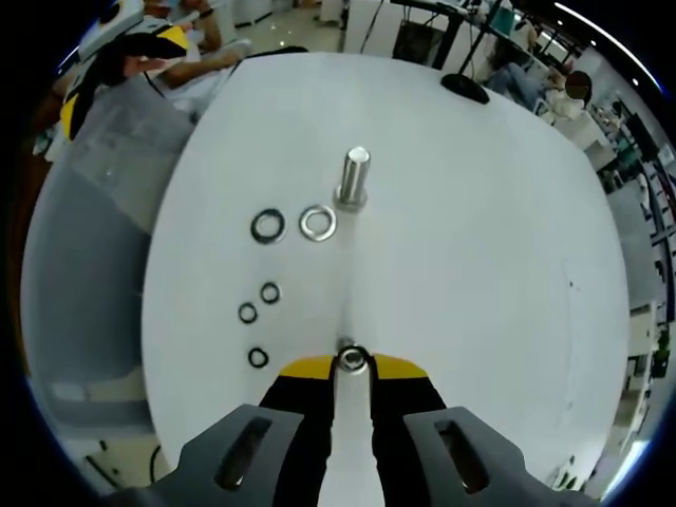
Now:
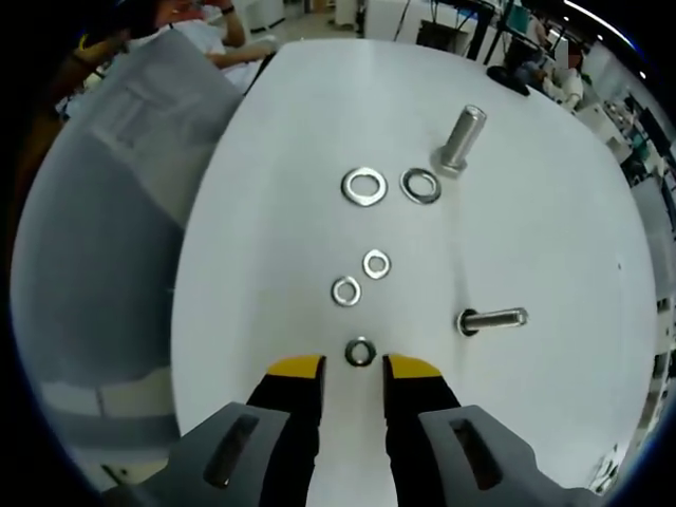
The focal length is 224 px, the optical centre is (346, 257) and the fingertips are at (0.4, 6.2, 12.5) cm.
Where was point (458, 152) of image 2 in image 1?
[353, 191]
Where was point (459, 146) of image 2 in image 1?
[352, 186]
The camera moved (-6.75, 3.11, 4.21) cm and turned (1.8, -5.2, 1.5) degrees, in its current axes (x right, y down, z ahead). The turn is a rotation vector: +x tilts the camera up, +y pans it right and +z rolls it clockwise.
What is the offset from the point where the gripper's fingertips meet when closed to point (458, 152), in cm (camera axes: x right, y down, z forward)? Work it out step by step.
Same point in image 1: (353, 191)
Lens distortion: too large to triangulate
Depth by eye ≈ 14.7 cm
Right of the camera ≈ 8.9 cm
Down from the camera ≈ -8.3 cm
From the fingertips = (right, down, depth) - fingertips = (8.9, -8.3, 14.7) - (0.4, 6.2, 12.5) = (8.5, -14.5, 2.2) cm
Between the fingers? no
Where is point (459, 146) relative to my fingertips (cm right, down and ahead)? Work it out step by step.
Same point in image 1: (352, 186)
Lens distortion: too large to triangulate
Depth by eye ≈ 14.1 cm
Right of the camera ≈ 8.8 cm
Down from the camera ≈ -8.6 cm
From the fingertips = (right, down, depth) - fingertips = (8.8, -8.6, 14.1) - (0.4, 6.2, 12.5) = (8.4, -14.8, 1.6) cm
Between the fingers? no
